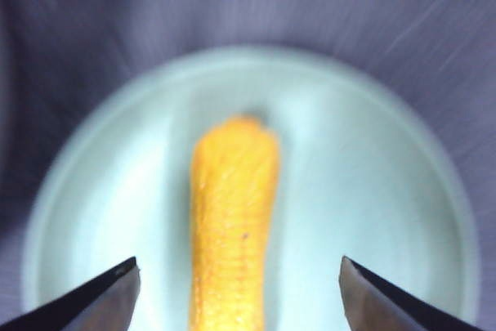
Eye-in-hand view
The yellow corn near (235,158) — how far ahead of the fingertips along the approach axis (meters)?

0.027 m

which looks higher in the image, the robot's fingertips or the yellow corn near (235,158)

the yellow corn near (235,158)

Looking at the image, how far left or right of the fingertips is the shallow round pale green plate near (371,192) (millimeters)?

66 mm to the right

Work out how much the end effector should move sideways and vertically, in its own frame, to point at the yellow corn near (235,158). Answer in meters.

0.002 m to the left, then 0.033 m up

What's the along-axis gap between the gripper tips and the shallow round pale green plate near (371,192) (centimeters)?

5.8 cm

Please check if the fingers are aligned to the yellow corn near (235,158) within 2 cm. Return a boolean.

false

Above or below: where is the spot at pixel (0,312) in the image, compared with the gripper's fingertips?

below

